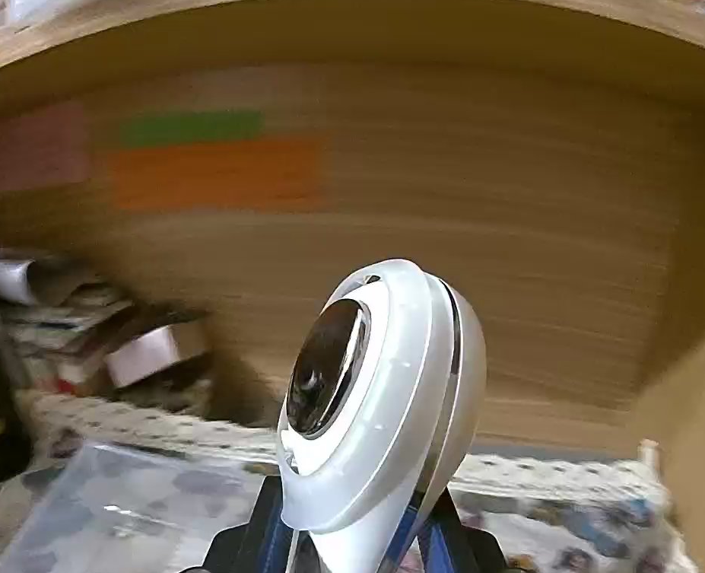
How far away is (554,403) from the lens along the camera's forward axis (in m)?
0.418

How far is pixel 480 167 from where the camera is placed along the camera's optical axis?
36.5cm

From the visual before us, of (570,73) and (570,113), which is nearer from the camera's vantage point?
(570,73)

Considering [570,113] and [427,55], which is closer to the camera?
[427,55]

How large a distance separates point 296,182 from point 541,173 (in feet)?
0.666

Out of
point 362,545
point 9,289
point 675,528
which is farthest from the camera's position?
point 9,289

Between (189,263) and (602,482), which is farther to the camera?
(189,263)

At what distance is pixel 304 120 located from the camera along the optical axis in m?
0.374

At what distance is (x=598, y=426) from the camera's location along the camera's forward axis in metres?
0.415

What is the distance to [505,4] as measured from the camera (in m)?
0.150

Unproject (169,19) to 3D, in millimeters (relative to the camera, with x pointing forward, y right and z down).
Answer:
(169, -77, -120)

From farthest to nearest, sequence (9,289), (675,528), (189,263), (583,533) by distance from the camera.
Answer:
(189,263)
(9,289)
(583,533)
(675,528)

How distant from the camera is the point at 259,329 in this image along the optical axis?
446mm

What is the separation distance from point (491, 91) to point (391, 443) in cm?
33.6

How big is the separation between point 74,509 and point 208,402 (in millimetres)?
160

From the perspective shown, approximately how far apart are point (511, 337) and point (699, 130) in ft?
0.861

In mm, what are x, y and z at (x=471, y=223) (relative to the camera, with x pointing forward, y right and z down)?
(382, 98, -55)

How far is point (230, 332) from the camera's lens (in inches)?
17.78

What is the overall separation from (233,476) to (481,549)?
31.6 cm

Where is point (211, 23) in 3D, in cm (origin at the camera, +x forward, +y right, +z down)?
(19.0, -6.4, -12.7)

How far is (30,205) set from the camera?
435 millimetres

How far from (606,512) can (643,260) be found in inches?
8.64

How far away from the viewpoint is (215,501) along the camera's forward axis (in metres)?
0.331
